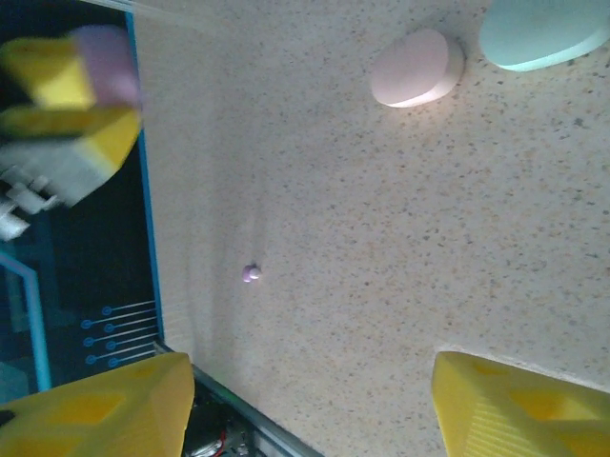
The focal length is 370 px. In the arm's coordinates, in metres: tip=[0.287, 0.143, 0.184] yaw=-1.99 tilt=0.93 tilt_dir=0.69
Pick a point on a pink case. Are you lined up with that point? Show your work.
Pink case: at (416, 69)
Where the gripper would land if lowered vertically: (556, 273)
Gap right in the picture: about -0.071 m
Gap up in the picture: about 0.120 m
Picture right, in the arm's axes = (cos(yaw), sin(yaw)) = (cos(-1.99), sin(-1.99)) = (-0.407, -0.913)
Picture up, in the arm's axes = (-sin(yaw), cos(yaw)) = (0.913, -0.407)
Move = gap right * picture right + gap up * picture up = -0.071 * (-0.407, -0.913) + 0.120 * (0.913, -0.407) = (0.138, 0.016) m
New position = tip + move = (0.287, 0.143) + (0.138, 0.016) = (0.425, 0.159) m
Distance to move = sqrt(0.138^2 + 0.016^2) = 0.139 m
Lined up (within 0.02 m)? 0.139 >= 0.02, so no
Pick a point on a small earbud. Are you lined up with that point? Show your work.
Small earbud: at (251, 272)
Where the gripper would land if lowered vertically: (556, 273)
Gap right in the picture: about -0.308 m
Gap up in the picture: about -0.043 m
Picture right, in the arm's axes = (cos(yaw), sin(yaw)) = (cos(-1.99), sin(-1.99)) = (-0.407, -0.913)
Picture up, in the arm's axes = (-sin(yaw), cos(yaw)) = (0.913, -0.407)
Move = gap right * picture right + gap up * picture up = -0.308 * (-0.407, -0.913) + (-0.043) * (0.913, -0.407) = (0.086, 0.299) m
New position = tip + move = (0.287, 0.143) + (0.086, 0.299) = (0.373, 0.442) m
Distance to move = sqrt(0.086^2 + 0.299^2) = 0.311 m
Lined up (within 0.02 m)? 0.311 >= 0.02, so no
